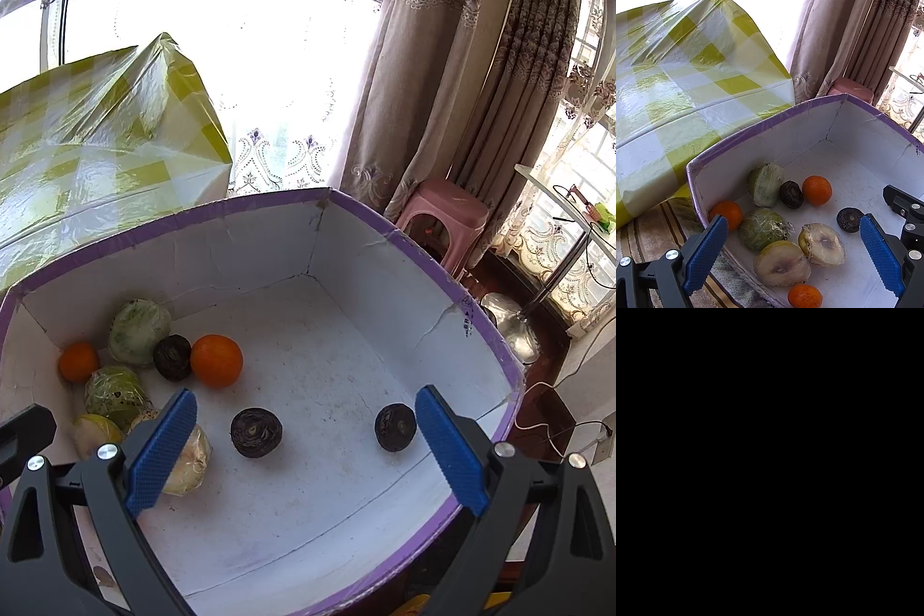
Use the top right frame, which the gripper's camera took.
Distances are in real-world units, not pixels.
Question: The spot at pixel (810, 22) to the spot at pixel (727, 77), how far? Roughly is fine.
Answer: 33 inches

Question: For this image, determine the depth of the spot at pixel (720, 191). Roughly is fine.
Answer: 8 inches

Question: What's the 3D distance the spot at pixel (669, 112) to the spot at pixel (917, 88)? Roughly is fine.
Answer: 70 inches

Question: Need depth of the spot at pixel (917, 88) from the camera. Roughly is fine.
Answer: 46 inches

